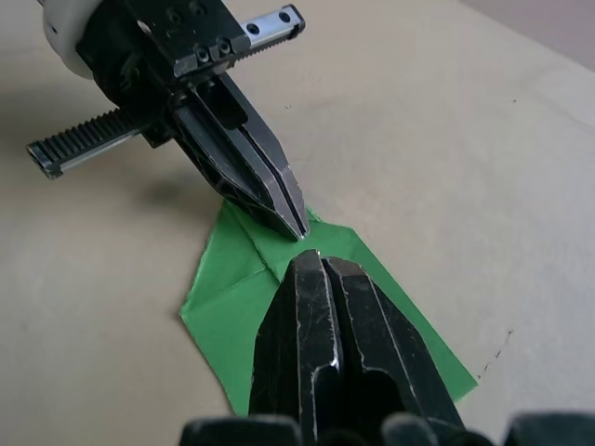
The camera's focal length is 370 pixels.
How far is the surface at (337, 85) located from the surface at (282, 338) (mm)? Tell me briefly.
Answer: Looks like 183 mm.
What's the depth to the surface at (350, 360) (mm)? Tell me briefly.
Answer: That's 61 mm.
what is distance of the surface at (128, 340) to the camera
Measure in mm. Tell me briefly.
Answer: Roughly 130 mm from the viewpoint.
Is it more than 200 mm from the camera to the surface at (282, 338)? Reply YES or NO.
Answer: NO
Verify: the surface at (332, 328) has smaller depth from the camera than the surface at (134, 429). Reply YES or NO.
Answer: YES
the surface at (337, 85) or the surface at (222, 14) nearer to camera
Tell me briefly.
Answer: It looks like the surface at (222, 14) is nearer.
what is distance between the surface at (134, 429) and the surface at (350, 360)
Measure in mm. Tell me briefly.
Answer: About 92 mm, straight-line.
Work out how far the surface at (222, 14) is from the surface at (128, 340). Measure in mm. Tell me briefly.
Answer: About 125 mm apart.
